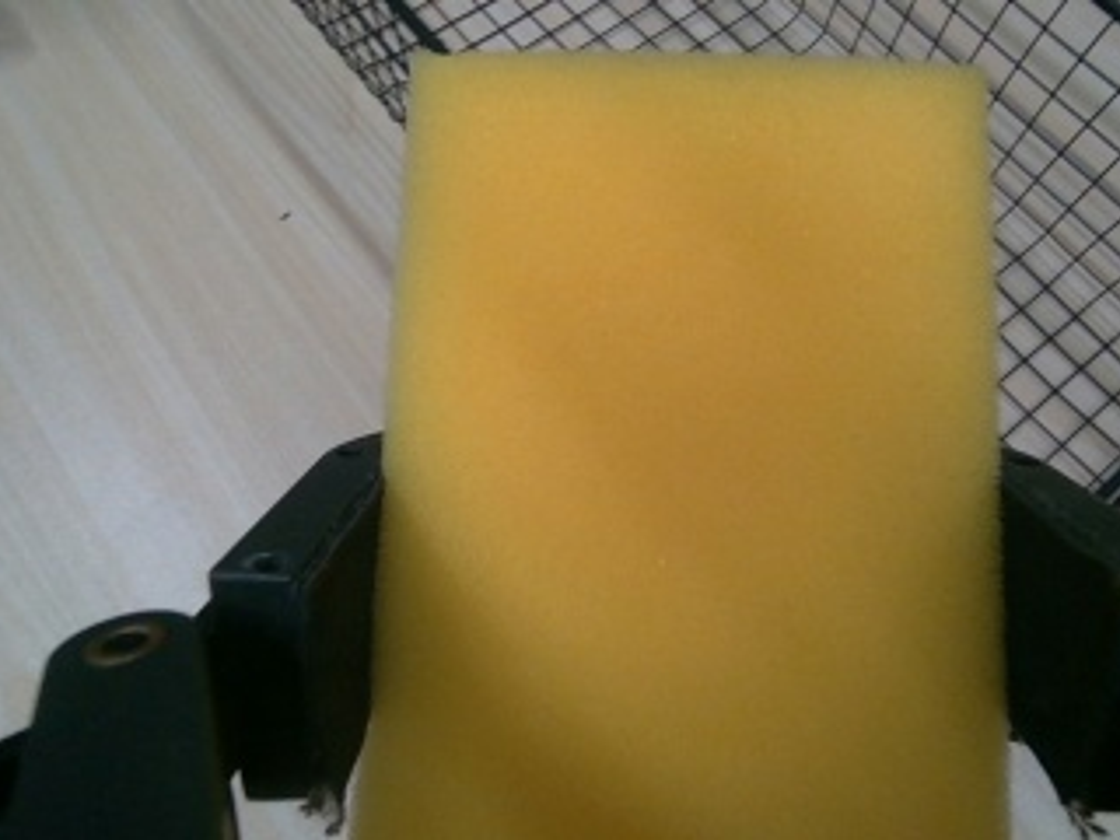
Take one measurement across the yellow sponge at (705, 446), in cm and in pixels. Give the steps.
True span ≈ 6.4 cm
Edge pixels: (386, 446), (995, 446)
Span in the image = 995 − 386 = 609 px
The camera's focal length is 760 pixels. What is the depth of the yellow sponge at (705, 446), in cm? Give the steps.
Distance = focal length × true span ÷ span in the image = 760 × 6.4 ÷ 609 = 8.0 cm
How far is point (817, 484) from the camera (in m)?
0.08
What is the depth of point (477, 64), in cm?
8.1
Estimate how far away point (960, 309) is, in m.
0.08
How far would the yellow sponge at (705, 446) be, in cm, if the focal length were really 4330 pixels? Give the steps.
Distance = focal length × true span ÷ span in the image = 4330 × 6.4 ÷ 609 = 45.5 cm
